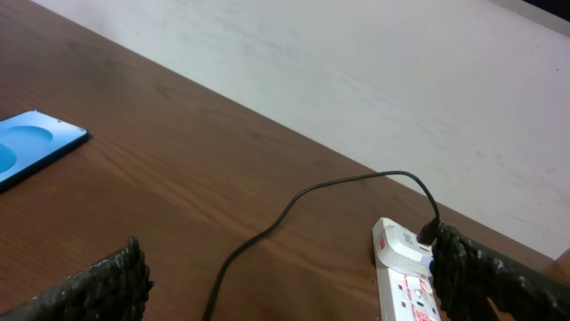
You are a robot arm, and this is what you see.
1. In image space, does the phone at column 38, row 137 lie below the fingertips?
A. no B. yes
A
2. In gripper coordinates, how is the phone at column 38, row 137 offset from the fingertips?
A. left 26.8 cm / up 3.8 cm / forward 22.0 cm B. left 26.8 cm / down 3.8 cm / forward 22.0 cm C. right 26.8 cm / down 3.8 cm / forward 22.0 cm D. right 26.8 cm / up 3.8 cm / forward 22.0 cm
B
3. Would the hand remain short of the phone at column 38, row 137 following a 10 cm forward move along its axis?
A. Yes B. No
A
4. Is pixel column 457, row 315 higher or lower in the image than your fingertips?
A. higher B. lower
B
